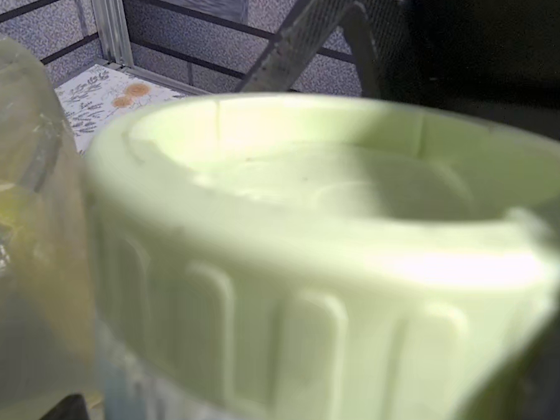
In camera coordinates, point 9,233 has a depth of one hundred thirty-nine millimetres.
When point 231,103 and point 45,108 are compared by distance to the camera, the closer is point 231,103.
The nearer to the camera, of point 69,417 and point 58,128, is point 69,417.
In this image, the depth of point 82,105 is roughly six hundred sixty-seven millimetres.
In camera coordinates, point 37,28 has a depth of six hundred sixty-nine millimetres.
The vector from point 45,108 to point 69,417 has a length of one hundred fifty-two millimetres.
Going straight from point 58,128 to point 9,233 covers sixty-seven millimetres.
